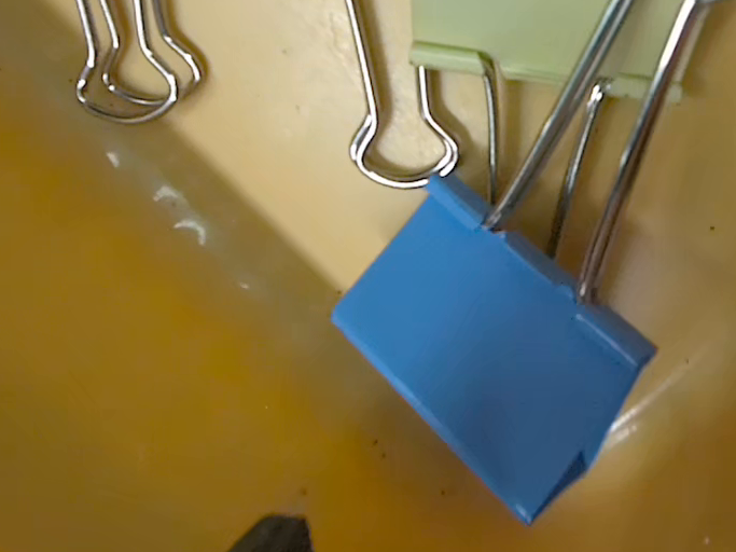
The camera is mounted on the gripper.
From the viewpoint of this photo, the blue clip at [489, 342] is 5.1 inches away.
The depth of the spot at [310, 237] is 6.6 inches.
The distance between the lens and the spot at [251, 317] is 6.8 inches.
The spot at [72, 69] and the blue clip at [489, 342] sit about 4.1 inches from each other.
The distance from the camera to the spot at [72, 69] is 6.7 inches.
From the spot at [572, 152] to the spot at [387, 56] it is 1.6 inches.
